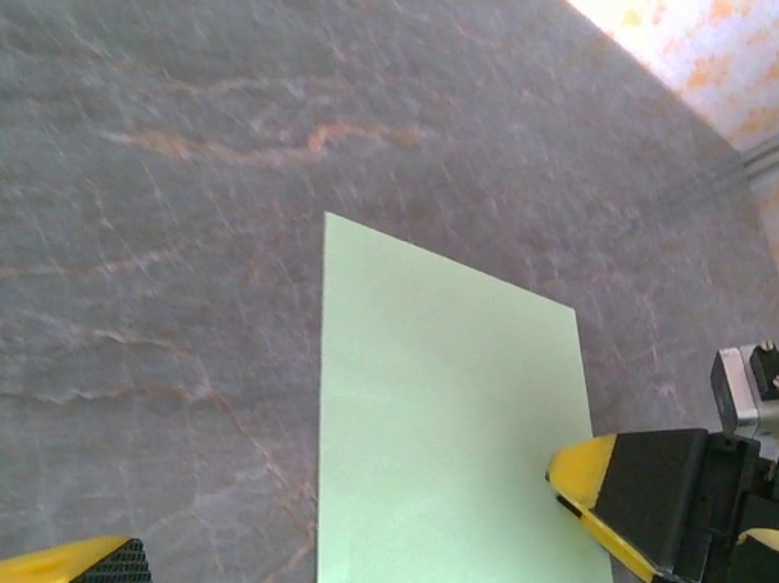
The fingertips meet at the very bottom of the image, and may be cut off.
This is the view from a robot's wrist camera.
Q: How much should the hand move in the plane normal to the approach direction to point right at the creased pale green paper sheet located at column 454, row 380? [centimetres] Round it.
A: 1 cm right / 8 cm down
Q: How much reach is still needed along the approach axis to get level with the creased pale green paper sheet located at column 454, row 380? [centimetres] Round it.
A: approx. 19 cm
